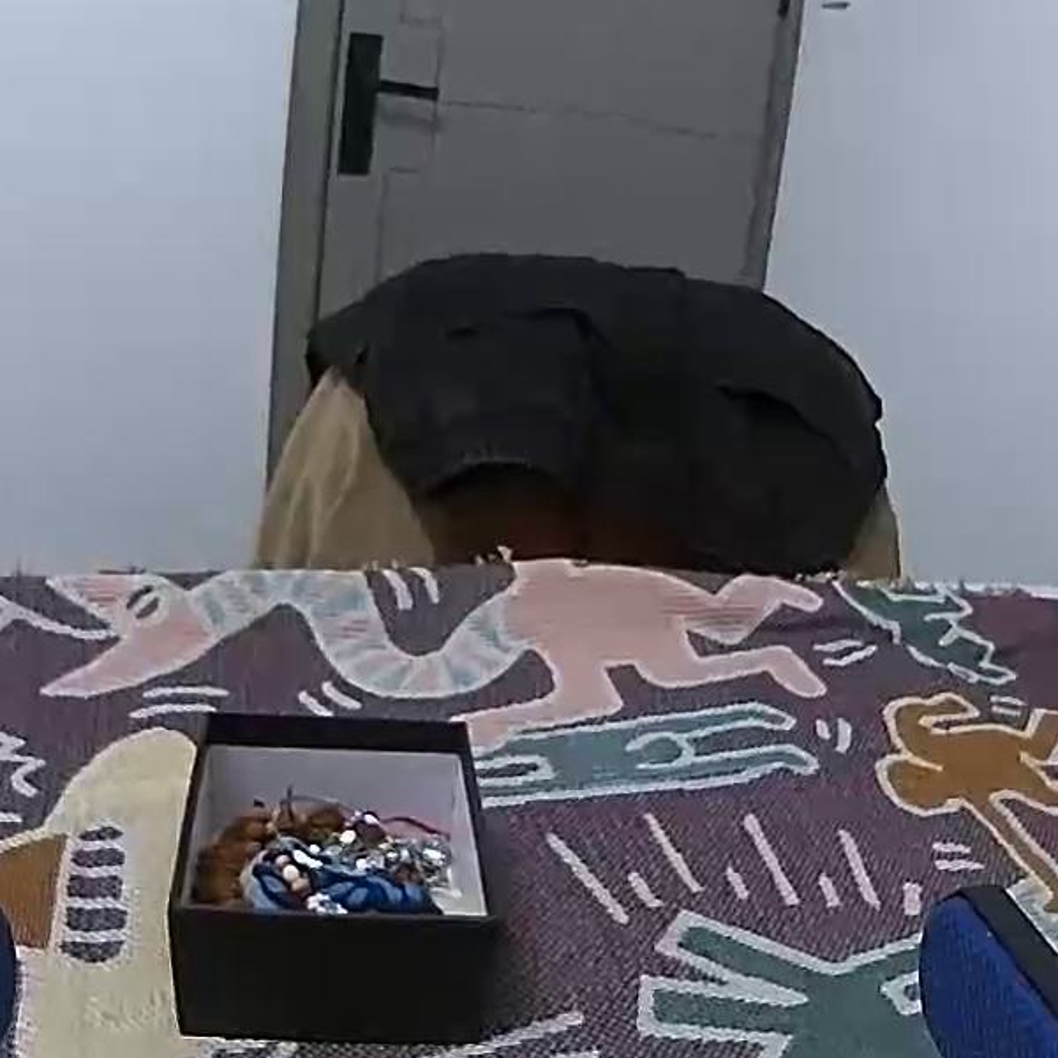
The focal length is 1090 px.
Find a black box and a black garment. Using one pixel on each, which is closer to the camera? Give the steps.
Black box: pixel (251, 977), depth ≈ 32.8 cm
Black garment: pixel (681, 404), depth ≈ 87.3 cm
Comparison: 32.8 < 87.3
Closer to the camera: black box
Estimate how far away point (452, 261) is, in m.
0.903
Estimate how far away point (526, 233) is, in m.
1.830
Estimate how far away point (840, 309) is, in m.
1.722
